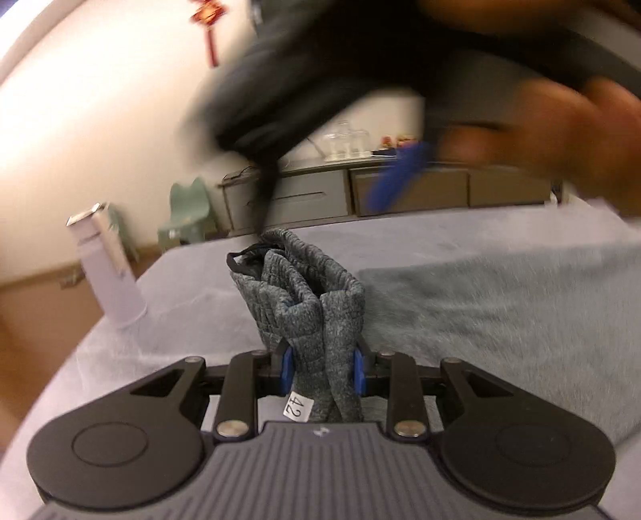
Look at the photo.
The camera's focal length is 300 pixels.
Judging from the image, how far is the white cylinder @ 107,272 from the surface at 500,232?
0.581m.
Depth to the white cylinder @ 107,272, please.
0.318m.
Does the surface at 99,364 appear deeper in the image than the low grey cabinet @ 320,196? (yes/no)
No.
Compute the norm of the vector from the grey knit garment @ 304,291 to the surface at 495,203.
1.534m.
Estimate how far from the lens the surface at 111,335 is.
0.329m.
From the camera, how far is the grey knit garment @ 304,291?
0.153m.
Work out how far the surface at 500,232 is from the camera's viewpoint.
0.422m.
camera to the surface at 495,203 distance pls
1.337m.
